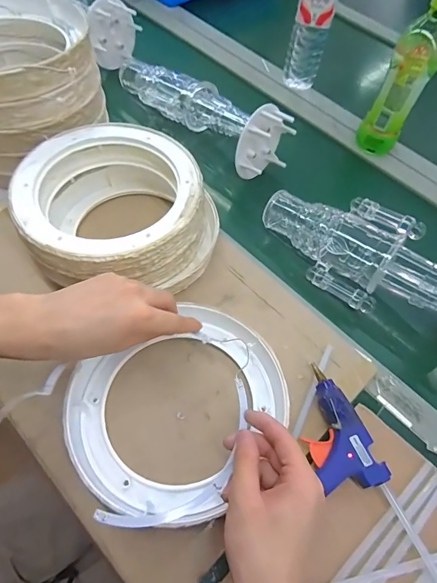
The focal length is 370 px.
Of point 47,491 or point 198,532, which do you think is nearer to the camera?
point 198,532

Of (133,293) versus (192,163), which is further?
(192,163)

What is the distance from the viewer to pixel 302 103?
710 millimetres

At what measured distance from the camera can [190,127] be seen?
610 millimetres

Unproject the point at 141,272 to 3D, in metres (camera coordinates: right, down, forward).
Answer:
(-0.081, -0.019, 0.392)

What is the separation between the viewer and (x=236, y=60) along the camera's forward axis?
0.77m

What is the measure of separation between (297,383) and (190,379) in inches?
4.75

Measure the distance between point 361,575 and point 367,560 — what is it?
0.57 inches

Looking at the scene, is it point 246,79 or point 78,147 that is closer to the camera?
point 78,147

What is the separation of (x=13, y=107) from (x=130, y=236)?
0.718ft

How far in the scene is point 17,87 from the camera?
418 mm

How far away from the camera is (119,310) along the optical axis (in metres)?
0.31

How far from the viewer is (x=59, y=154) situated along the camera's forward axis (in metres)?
0.45

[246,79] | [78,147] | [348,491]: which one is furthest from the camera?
[246,79]

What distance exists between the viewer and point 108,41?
69.2cm

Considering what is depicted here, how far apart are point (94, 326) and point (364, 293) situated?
0.33 metres

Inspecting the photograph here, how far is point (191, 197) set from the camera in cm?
41.6

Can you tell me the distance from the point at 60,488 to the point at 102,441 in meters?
0.05

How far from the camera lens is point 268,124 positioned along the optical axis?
53.3cm

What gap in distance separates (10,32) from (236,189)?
1.246 ft

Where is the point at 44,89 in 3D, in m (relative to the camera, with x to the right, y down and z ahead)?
(-0.198, -0.229, 0.437)

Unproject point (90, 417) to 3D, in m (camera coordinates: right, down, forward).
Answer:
(-0.130, 0.129, 0.371)

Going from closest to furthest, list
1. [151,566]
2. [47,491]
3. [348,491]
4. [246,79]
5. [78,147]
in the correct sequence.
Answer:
[151,566], [348,491], [47,491], [78,147], [246,79]
